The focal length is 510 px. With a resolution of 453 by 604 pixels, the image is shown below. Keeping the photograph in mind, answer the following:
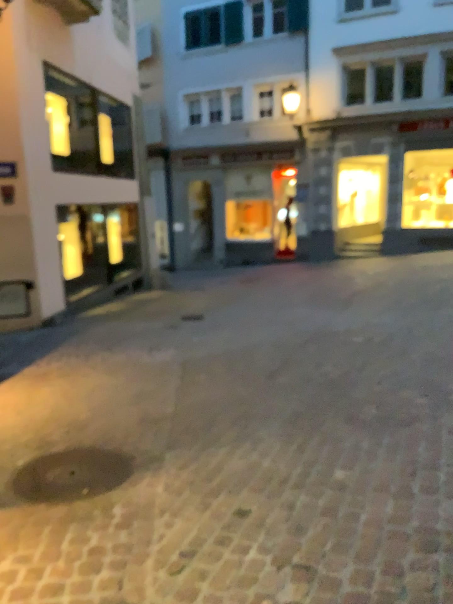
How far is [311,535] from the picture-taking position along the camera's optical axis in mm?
2174

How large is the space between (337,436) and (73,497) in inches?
62.2

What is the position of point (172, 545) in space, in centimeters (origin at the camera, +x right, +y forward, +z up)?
(-23, 224, -110)

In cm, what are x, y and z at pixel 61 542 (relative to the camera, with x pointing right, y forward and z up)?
(-74, 231, -112)

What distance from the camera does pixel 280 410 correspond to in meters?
3.73

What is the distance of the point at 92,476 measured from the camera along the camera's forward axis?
2.96m

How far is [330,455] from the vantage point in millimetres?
2916

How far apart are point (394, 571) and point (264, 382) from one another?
2.58 meters

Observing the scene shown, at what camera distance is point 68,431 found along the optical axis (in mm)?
3654

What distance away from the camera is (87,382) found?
4812mm

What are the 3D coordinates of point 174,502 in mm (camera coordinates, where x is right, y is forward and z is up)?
(-260, 2604, -1057)

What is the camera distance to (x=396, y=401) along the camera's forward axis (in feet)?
11.8

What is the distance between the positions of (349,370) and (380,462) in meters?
1.74

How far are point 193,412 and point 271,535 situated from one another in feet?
5.76

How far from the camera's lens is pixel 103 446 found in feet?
11.1

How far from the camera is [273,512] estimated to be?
2.40 meters
